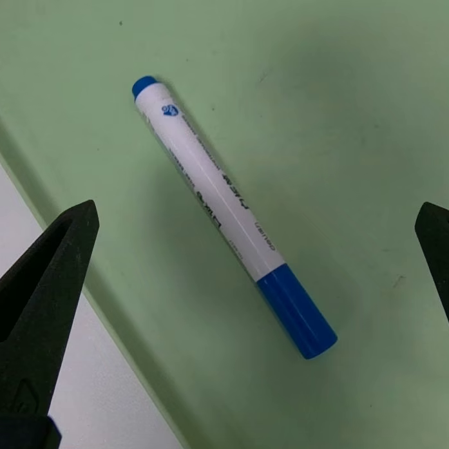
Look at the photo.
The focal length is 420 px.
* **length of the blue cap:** 1.5 in.
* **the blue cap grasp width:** 0.6 in.
